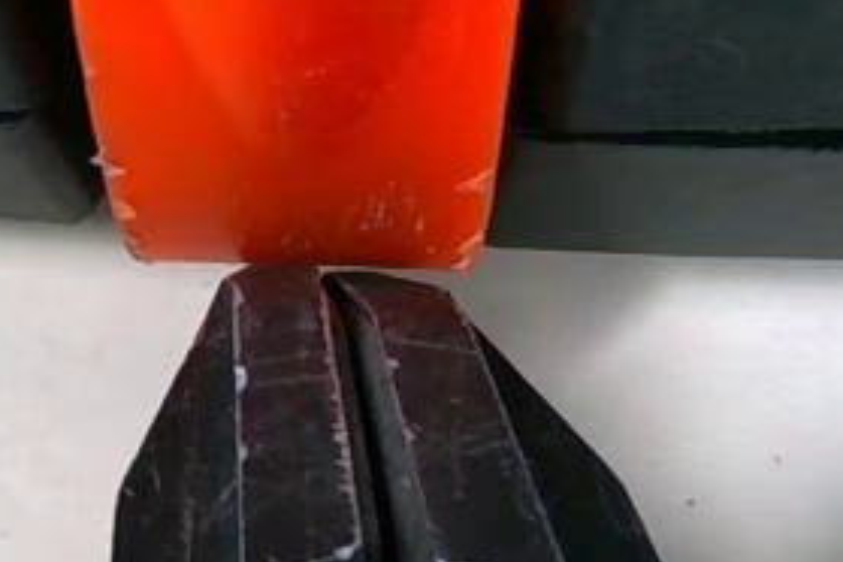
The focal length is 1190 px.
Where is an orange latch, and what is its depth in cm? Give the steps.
Location: (294, 37)
Edge pixels: (75, 25), (513, 29)
Size in pixels = √((513 - 75)² + (29 - 25)²) = 438 px
Real size ≈ 2.6 cm
Distance = focal length · real size / size in pixels = 1190 · 2.6 / 438 = 7.1 cm
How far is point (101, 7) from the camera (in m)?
0.07
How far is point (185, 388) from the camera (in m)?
0.09
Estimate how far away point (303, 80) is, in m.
0.07
